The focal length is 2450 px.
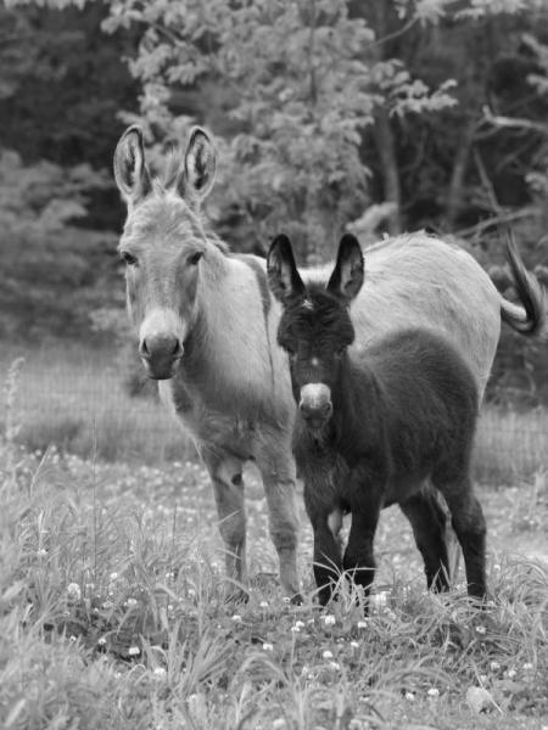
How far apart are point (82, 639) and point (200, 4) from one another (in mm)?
12592

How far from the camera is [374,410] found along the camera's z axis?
908cm

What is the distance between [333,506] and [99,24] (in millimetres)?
32357

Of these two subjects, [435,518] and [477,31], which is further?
[477,31]

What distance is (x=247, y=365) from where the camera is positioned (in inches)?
405

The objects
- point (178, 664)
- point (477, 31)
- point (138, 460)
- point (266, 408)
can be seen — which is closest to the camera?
point (178, 664)

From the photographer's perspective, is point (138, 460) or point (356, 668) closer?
point (356, 668)

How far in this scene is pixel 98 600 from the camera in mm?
8625

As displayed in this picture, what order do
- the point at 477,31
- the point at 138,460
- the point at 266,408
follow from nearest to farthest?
the point at 266,408, the point at 138,460, the point at 477,31

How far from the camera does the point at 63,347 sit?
30.1 meters

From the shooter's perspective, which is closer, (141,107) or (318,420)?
(318,420)

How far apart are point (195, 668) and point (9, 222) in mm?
27452

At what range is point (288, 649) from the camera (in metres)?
8.20

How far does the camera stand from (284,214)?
2155 cm

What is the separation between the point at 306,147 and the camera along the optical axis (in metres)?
19.7

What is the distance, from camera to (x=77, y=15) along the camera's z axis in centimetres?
4119

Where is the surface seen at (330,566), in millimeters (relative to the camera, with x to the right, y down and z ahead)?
(208, 740, 8992)

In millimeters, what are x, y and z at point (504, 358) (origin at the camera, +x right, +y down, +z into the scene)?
(2337, -68, 24812)

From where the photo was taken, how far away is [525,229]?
102 feet

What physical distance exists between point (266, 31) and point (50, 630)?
12244 millimetres

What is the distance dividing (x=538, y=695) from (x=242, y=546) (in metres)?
2.76

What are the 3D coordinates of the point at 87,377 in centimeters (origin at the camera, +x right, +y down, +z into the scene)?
(-168, 11, 2202)

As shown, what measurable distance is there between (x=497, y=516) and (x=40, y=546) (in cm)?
807
